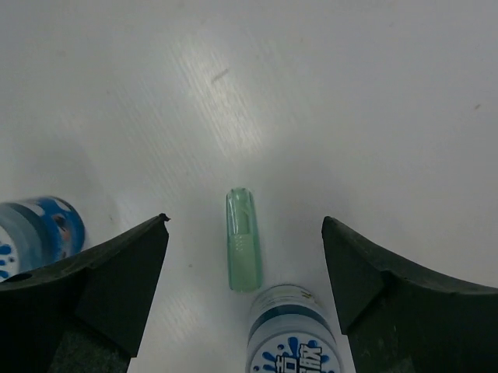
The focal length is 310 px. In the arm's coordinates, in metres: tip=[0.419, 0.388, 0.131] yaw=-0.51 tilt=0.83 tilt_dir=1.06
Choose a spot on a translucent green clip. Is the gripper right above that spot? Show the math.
Translucent green clip: pixel (244, 254)
Where the gripper would land: (249, 203)
Gap right in the image: about -0.004 m
Gap up in the image: about -0.041 m
Image right, in the arm's axes = (cos(yaw), sin(yaw)) = (cos(-0.51), sin(-0.51)) = (0.873, -0.488)
Image up, in the arm's axes = (-sin(yaw), cos(yaw)) = (0.488, 0.873)
Move = gap right * image right + gap up * image up = -0.004 * (0.873, -0.488) + (-0.041) * (0.488, 0.873) = (-0.024, -0.034) m
Goal = tip + move = (0.419, 0.388) + (-0.024, -0.034) = (0.395, 0.354) m
Distance to move = sqrt((-0.024)^2 + (-0.034)^2) = 0.042 m
Lined up (within 0.02 m)? 0.042 >= 0.02, so no
